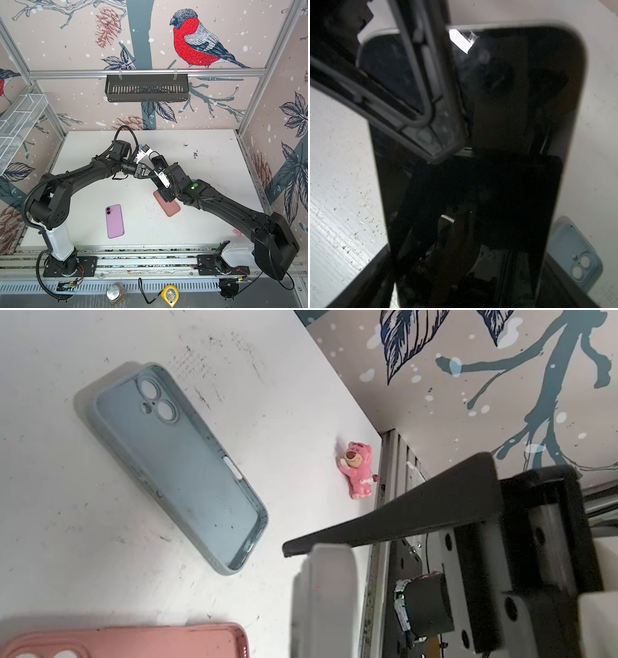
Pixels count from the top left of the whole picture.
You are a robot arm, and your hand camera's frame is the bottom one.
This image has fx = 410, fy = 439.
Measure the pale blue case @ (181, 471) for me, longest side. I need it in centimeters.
15.4 cm

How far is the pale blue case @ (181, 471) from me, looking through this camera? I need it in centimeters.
30.6 cm

